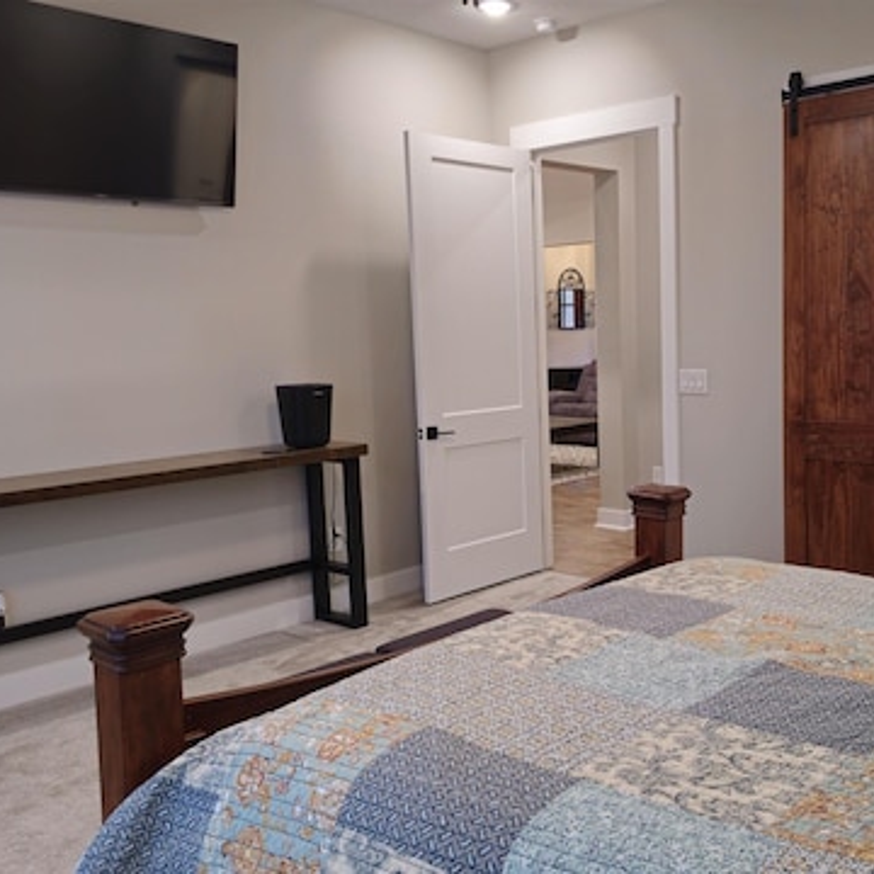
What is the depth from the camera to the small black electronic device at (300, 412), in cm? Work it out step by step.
Opposite edges: (303, 383), (303, 449)
True size across the view ≈ 27.6 cm
Size in pixels = 449 - 383 = 66 px
Focal length ≈ 1020 px
Distance = focal length · true size / size in pixels = 1020 · 27.6 / 66 = 426.5 cm
